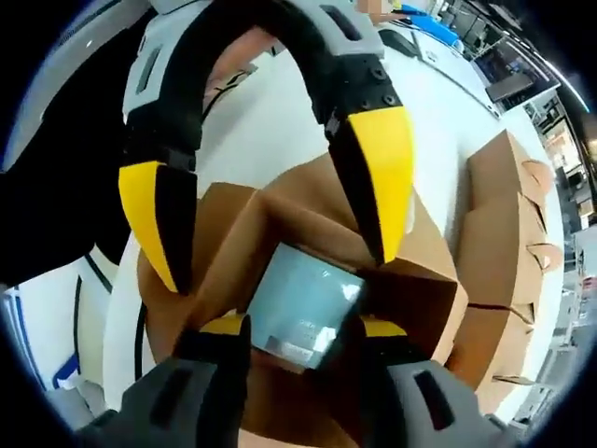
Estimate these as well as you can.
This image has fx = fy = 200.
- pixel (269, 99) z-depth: 179 millimeters.
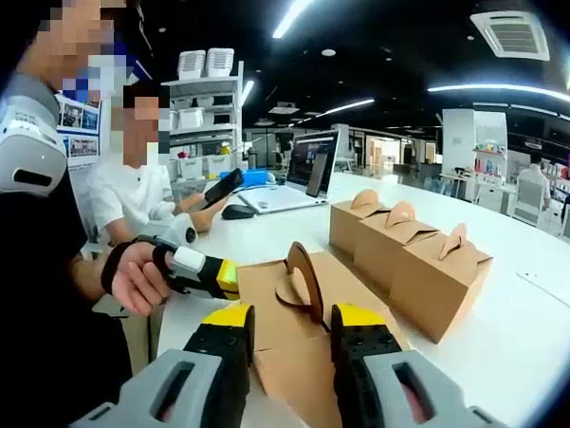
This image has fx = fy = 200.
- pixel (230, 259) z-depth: 349 millimeters.
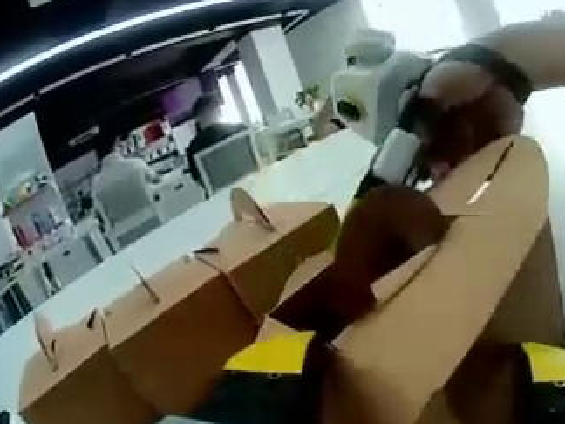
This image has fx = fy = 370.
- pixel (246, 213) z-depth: 296 millimeters.
